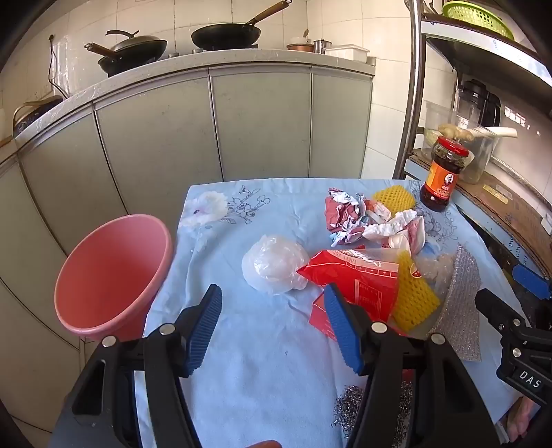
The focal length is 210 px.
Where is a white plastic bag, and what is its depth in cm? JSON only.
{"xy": [271, 263], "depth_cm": 18.5}
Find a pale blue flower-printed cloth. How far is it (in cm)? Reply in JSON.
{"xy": [271, 377], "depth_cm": 14.9}
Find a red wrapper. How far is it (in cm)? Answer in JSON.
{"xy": [368, 283], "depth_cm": 14.9}
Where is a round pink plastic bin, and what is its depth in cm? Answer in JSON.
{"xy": [110, 279], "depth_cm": 31.4}
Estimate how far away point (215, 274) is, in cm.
23.3
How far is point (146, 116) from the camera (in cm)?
50.9
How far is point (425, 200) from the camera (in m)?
0.33
